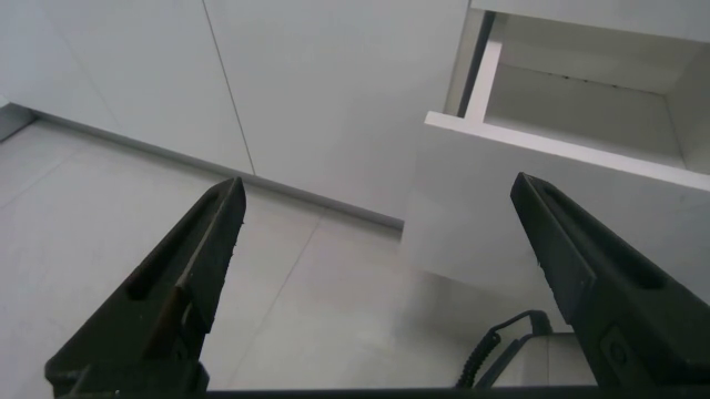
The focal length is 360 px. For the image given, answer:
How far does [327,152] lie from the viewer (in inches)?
28.68

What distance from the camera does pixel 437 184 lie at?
1.108 feet

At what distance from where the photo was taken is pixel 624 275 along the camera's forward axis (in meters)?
0.084

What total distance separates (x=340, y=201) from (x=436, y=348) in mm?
371

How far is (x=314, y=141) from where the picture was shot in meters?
0.718

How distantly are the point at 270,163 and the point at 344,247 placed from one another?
259 millimetres

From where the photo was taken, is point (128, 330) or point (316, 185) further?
point (316, 185)

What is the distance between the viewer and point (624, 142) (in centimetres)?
51.4

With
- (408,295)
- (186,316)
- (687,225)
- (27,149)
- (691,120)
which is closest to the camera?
(186,316)

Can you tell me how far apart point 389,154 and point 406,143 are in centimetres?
4.4

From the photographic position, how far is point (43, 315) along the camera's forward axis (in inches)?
29.76

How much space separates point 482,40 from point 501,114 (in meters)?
0.126

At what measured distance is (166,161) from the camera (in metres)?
1.016

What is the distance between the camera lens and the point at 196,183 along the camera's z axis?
968mm

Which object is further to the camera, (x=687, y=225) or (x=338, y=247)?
(x=338, y=247)

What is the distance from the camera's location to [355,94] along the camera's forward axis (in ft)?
1.975

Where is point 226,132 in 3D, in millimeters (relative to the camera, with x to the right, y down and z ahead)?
(-276, -164, 793)

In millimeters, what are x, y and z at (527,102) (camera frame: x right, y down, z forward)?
(280, -169, 580)

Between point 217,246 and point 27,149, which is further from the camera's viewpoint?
point 27,149

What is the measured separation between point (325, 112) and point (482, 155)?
1.346 ft

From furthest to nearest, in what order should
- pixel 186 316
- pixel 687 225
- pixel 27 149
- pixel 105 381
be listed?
pixel 27 149 > pixel 687 225 > pixel 186 316 > pixel 105 381

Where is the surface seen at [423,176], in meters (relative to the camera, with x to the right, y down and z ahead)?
(0.065, -0.028, 0.336)

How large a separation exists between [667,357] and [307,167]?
746 millimetres
